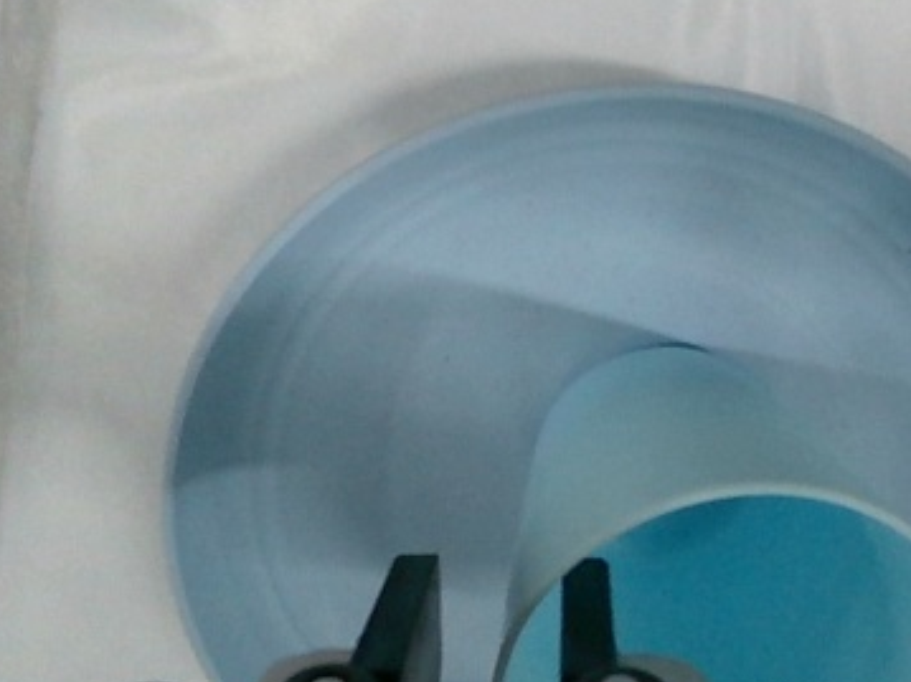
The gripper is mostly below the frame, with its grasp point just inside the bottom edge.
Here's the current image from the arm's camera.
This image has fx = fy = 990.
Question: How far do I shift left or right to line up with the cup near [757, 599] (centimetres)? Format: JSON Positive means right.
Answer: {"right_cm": 5.2}

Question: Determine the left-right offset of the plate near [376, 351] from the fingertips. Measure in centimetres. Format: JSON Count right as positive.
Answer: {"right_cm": -2.9}

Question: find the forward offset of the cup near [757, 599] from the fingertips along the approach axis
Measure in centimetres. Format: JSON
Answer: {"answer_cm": 4.2}

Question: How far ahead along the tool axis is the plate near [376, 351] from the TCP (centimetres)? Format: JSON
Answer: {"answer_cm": 5.4}

